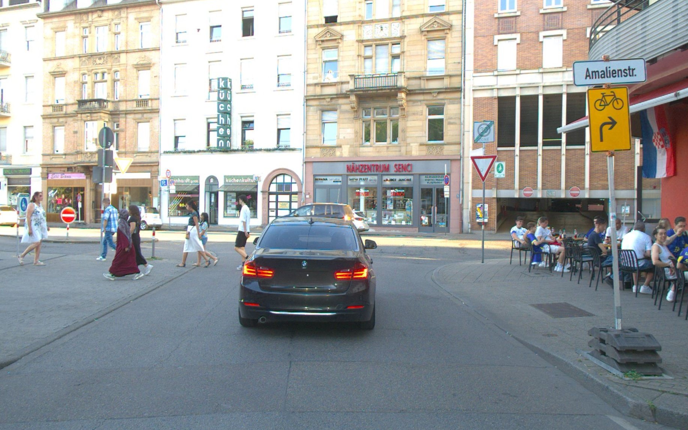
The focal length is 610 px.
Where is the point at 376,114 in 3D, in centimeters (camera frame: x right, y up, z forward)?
(211, 628, 3972)

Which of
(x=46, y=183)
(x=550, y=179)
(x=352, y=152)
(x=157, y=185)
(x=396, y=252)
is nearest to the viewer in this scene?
(x=396, y=252)

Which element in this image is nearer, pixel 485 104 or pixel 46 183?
pixel 485 104

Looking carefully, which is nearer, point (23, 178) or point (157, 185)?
point (157, 185)

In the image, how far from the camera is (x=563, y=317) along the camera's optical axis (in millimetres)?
8989

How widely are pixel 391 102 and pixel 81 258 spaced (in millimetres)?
25575

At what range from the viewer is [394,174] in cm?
3895

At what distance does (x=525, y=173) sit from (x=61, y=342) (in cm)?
3257

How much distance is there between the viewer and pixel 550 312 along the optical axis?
9507 mm

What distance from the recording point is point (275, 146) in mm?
41970

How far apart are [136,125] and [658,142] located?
133ft

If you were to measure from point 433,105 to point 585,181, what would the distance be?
1011 cm

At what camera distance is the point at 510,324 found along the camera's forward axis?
877 cm

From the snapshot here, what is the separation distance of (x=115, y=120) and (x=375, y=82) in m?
21.4

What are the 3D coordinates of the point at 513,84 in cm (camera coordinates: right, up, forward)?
(1017, 747, 3631)

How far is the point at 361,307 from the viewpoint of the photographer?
7117mm

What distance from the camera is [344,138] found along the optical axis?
40196mm

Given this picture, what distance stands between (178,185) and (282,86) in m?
10.5

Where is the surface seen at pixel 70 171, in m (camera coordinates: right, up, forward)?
(-21.72, 3.28, 48.27)

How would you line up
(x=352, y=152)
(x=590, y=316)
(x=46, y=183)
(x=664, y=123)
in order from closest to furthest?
(x=590, y=316) < (x=664, y=123) < (x=352, y=152) < (x=46, y=183)

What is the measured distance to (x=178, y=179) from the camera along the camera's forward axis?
44.7m

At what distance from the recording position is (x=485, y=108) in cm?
3698

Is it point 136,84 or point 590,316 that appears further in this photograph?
point 136,84
